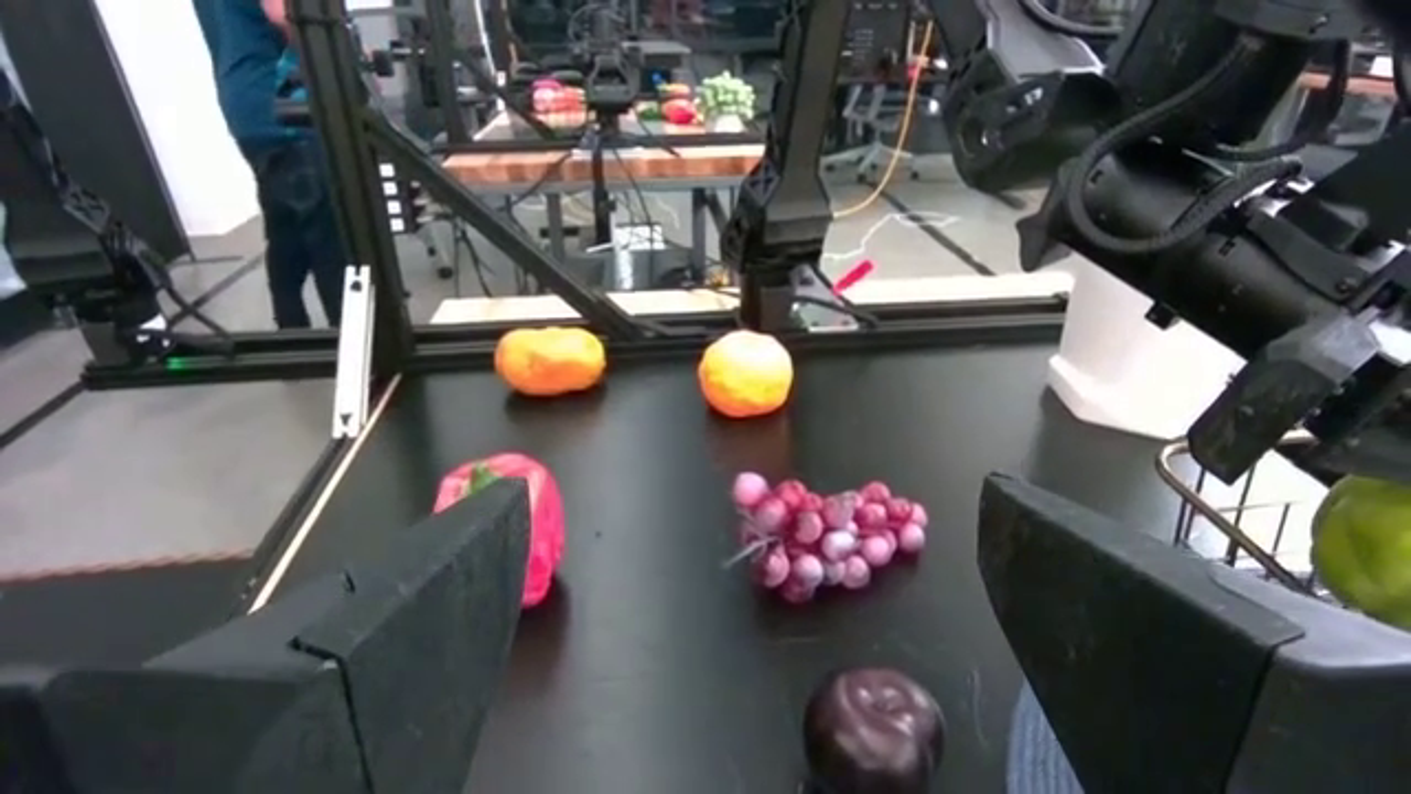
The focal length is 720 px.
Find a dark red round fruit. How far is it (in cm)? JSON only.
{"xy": [874, 724], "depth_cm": 28.5}
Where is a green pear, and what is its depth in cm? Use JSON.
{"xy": [1363, 510], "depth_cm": 26.6}
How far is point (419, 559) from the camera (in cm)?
7.6
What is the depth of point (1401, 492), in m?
0.260
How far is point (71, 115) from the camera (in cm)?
290.8
